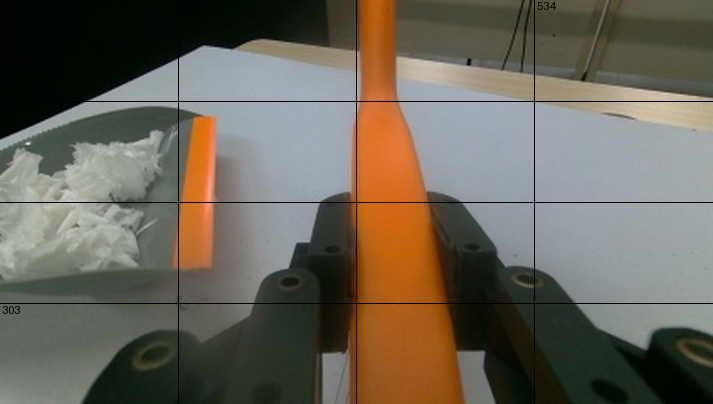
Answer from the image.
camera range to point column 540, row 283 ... 6.9 cm
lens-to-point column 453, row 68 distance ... 45.0 cm
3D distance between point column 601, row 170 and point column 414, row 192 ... 21.2 cm
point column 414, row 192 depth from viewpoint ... 10.6 cm
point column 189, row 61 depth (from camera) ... 51.5 cm
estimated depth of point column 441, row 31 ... 136.6 cm
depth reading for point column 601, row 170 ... 25.2 cm
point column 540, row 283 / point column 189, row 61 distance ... 56.4 cm
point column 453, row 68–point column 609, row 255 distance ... 31.6 cm
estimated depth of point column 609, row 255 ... 20.1 cm
